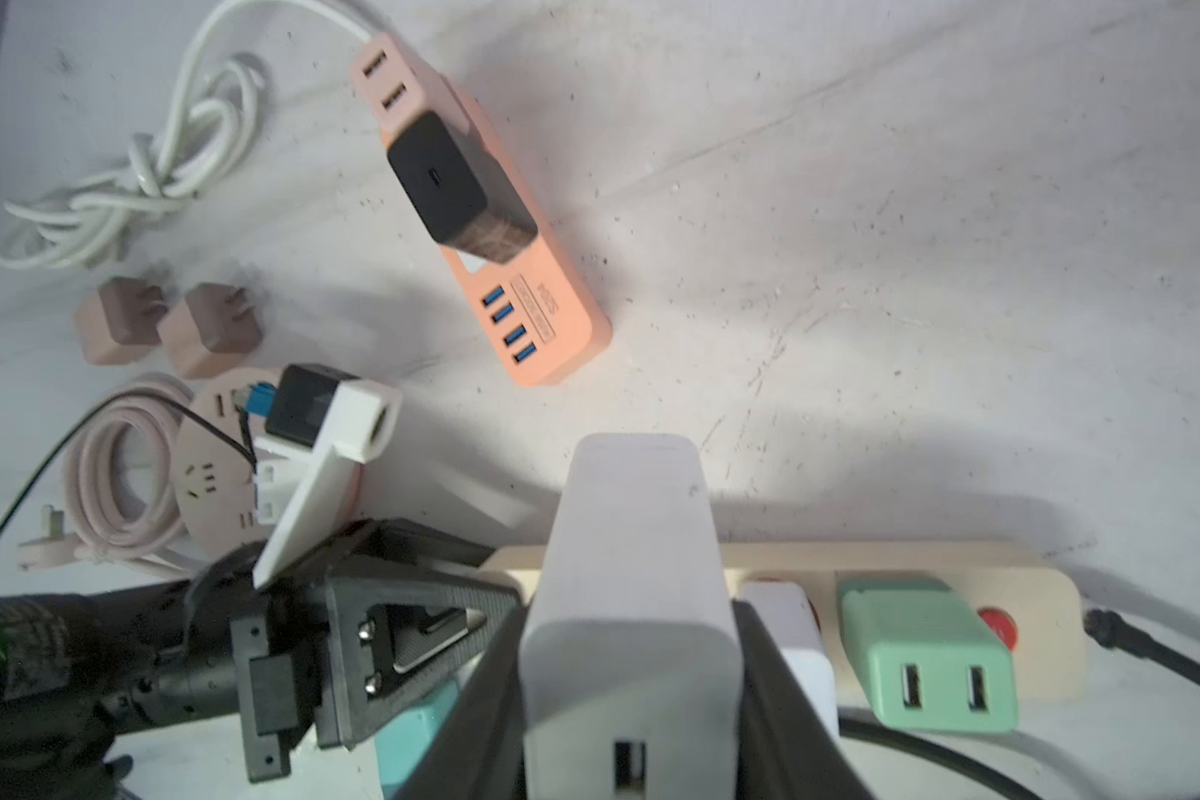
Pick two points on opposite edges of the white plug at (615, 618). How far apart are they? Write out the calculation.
Actual span ≈ 2.9 cm
Edges: (527, 618), (734, 618)
Span in pixels = 734 - 527 = 207 px
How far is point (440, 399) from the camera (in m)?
0.29
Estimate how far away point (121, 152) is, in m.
0.36
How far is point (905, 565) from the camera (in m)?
0.20
